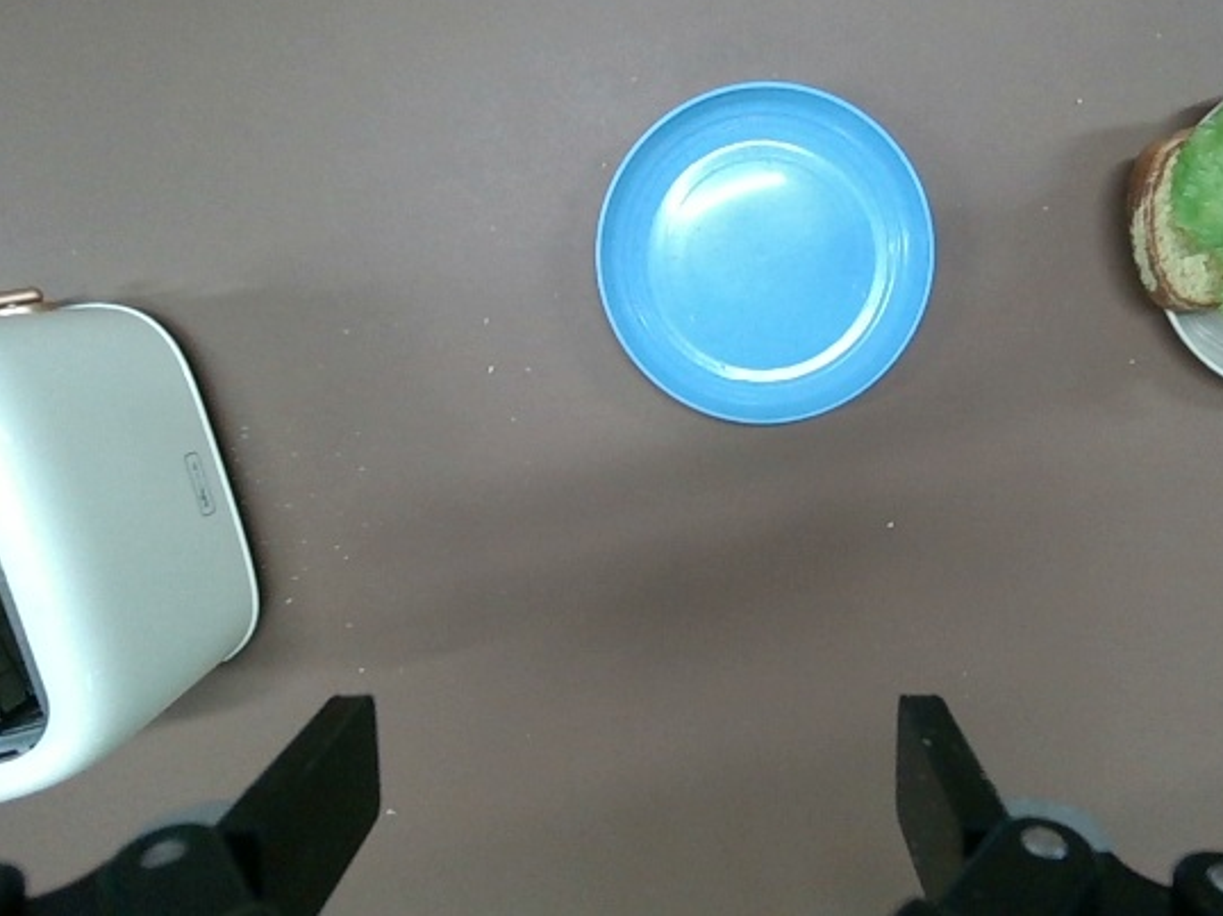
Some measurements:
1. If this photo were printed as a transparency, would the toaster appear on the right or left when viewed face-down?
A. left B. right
B
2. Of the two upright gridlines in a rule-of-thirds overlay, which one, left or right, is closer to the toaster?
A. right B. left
B
